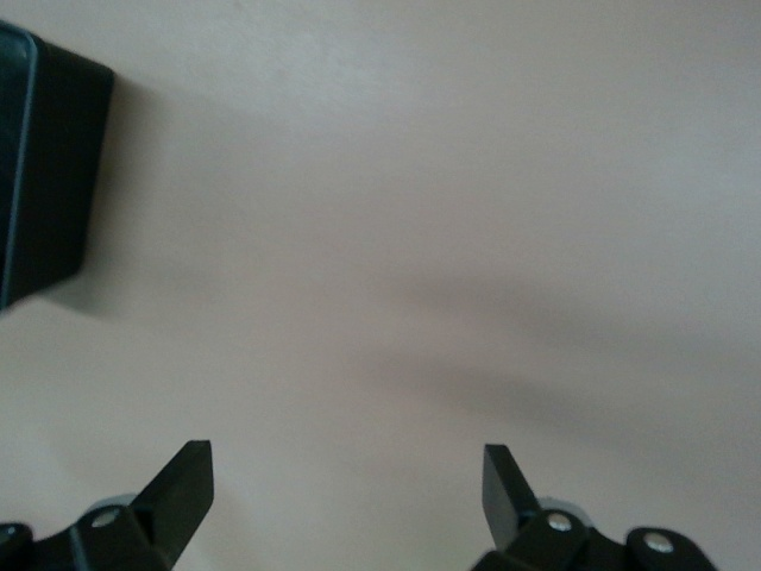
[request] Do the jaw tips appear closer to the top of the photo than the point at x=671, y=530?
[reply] Yes.
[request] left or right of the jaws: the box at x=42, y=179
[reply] Confirmed: left.
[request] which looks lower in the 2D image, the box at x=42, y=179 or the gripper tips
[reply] In the 2D image, the gripper tips appear lower than the box at x=42, y=179.
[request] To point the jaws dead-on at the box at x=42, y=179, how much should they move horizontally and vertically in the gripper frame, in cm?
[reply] You'd move 27.6 centimeters to the left and 12.5 centimeters up.
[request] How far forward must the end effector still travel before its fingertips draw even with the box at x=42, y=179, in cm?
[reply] 24.0 centimeters ahead.
